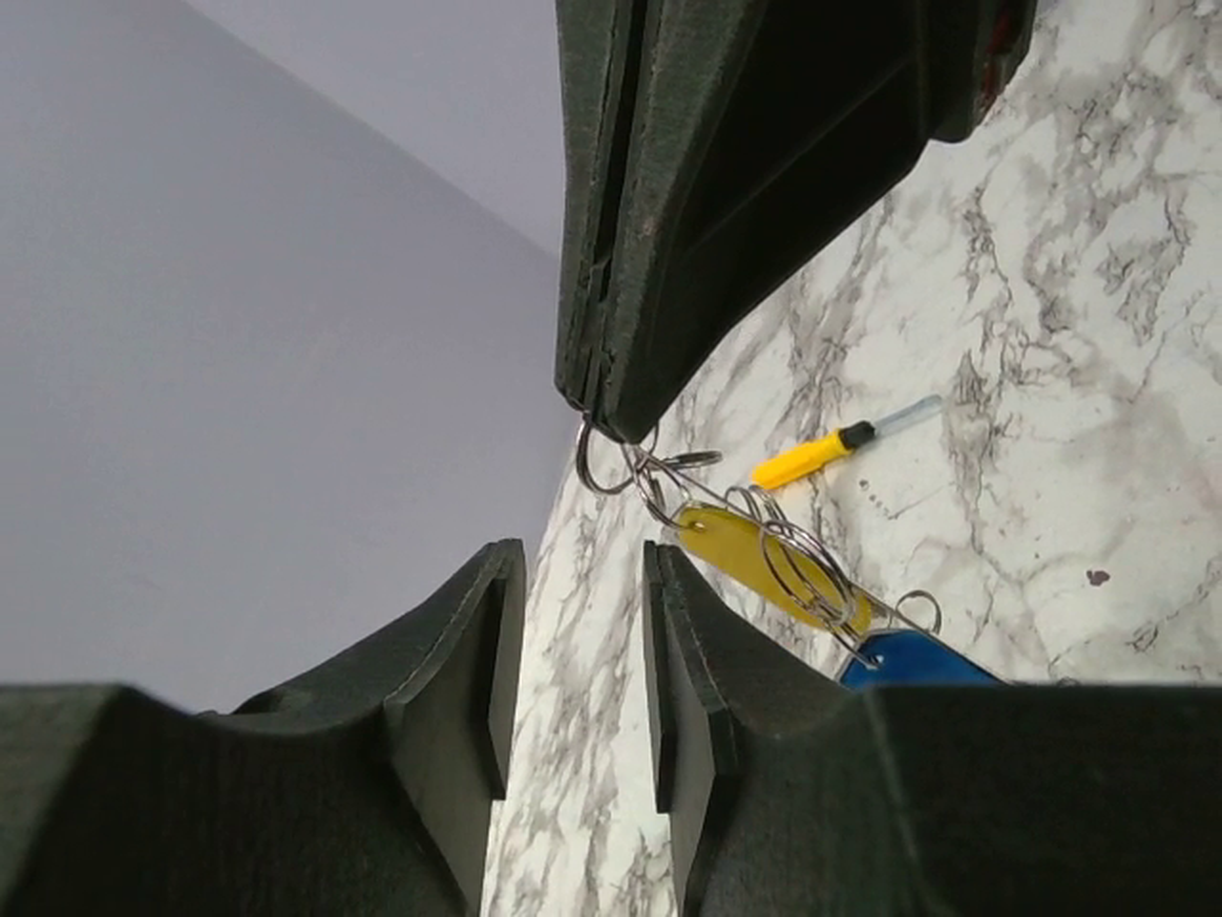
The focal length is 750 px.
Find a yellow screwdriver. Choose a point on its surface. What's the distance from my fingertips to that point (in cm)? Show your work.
Where the fingertips would meet: pixel (583, 563), depth: about 14.9 cm
Yellow screwdriver: pixel (810, 459), depth: about 49.8 cm
Forward = object depth - fingertip depth = 49.8 - 14.9 = 34.9 cm
Right of the fingertips: about 13.5 cm
Down from the fingertips: about -2.4 cm
Distance = sqrt(forward^2 + right^2 + down^2) = sqrt(34.9^2 + 13.5^2 + (-2.4)^2) = 37.5 cm
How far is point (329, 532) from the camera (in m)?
0.704
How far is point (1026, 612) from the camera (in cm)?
34.2
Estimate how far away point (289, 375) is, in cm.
71.7
